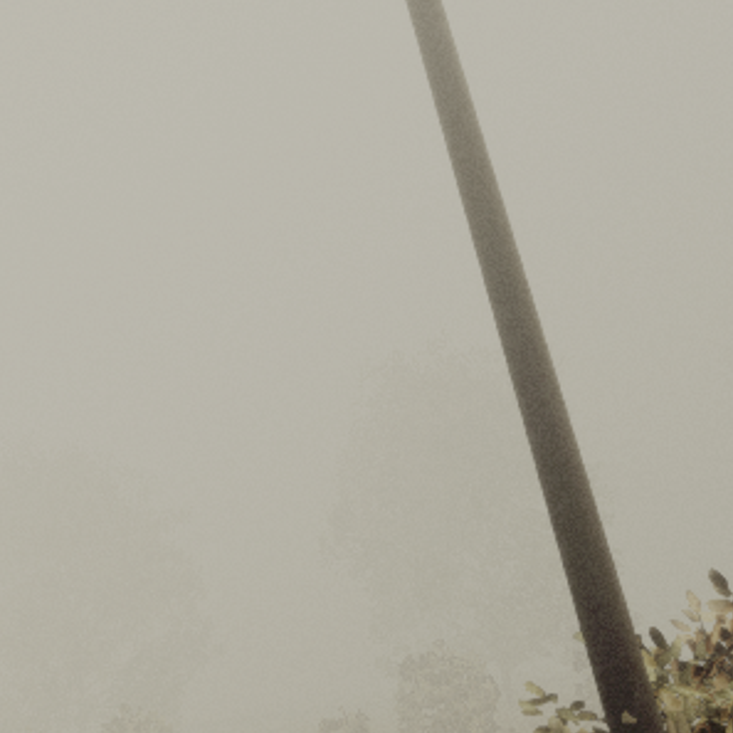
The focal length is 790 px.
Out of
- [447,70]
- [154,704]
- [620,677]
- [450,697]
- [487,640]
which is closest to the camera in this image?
[620,677]

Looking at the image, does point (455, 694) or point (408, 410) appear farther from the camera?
point (408, 410)

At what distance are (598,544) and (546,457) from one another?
0.55 m

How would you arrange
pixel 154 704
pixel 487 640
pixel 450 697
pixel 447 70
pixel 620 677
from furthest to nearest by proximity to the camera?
pixel 487 640
pixel 154 704
pixel 450 697
pixel 447 70
pixel 620 677

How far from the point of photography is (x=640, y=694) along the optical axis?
4470 millimetres

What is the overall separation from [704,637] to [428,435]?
34.4 metres

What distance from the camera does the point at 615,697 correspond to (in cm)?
449

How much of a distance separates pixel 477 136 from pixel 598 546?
274cm

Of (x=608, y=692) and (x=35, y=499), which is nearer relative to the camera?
(x=608, y=692)

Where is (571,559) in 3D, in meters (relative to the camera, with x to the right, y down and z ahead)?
(1.10, 1.10, 4.74)

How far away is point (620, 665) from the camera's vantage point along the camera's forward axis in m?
4.52

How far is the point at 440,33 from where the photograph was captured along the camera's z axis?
19.2 feet

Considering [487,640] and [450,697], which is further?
[487,640]

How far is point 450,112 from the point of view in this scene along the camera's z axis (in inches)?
223

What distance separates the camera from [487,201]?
5414mm
